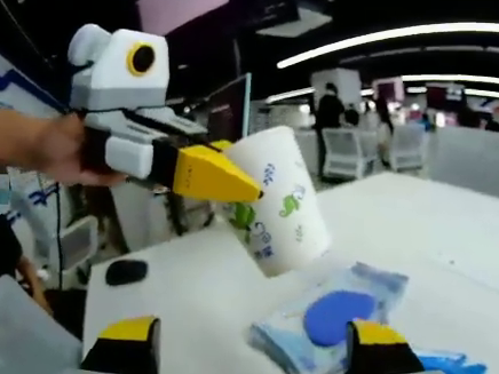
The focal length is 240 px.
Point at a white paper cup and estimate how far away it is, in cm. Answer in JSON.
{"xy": [279, 229], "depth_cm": 14.4}
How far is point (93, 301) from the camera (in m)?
0.370
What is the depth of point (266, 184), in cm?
13.8
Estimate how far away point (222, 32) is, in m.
0.552
